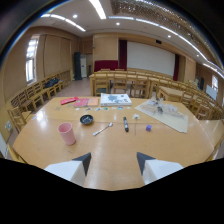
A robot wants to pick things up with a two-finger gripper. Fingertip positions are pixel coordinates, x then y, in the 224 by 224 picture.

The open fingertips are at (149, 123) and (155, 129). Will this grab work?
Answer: No

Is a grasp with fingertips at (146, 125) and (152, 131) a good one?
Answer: Yes

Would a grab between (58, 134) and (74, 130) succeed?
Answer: Yes

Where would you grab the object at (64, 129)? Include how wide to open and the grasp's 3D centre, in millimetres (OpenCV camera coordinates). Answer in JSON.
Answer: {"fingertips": [[58, 134], [74, 128]], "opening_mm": 90, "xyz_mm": [-231, 96, 393]}

